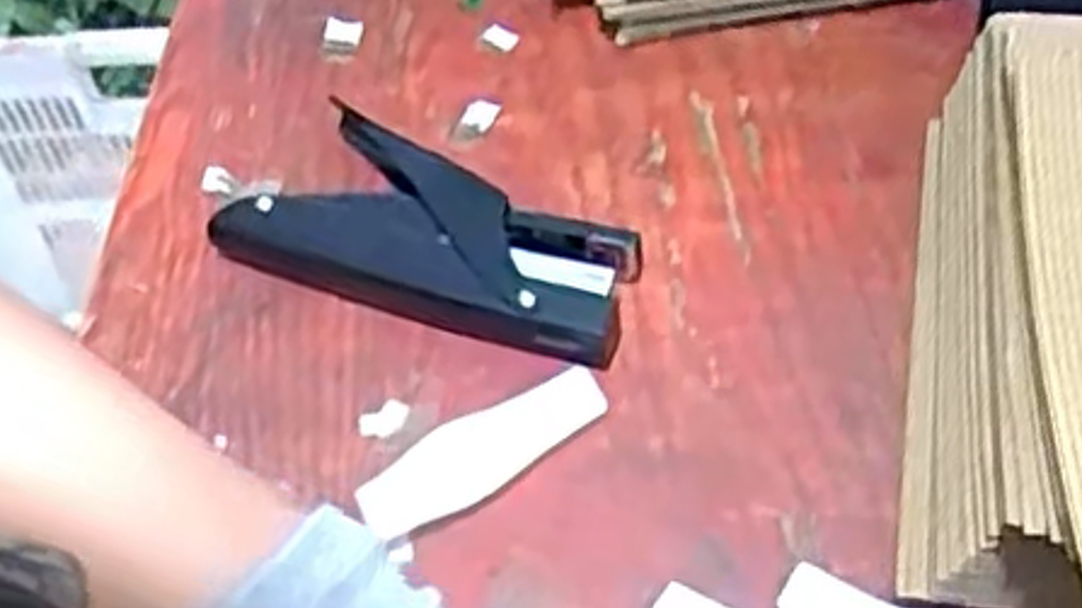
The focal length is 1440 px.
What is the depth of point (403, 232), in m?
0.513
